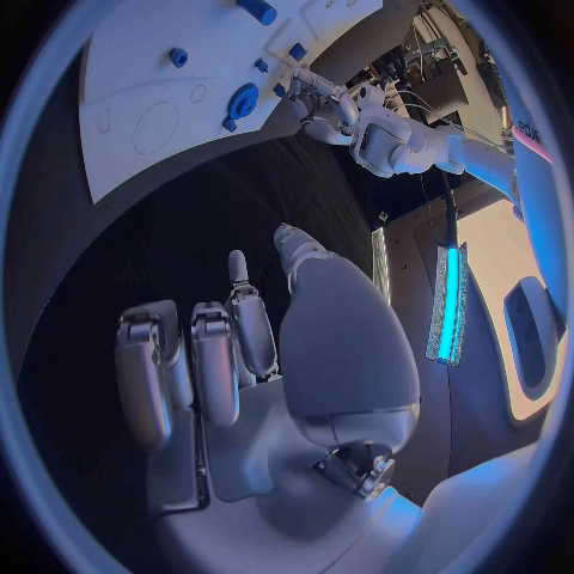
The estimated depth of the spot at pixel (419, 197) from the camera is 2.06 m.
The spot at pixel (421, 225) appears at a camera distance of 1.93 m.
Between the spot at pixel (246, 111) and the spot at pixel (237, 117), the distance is 0.02 m.
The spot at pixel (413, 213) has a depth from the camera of 2.17 m.
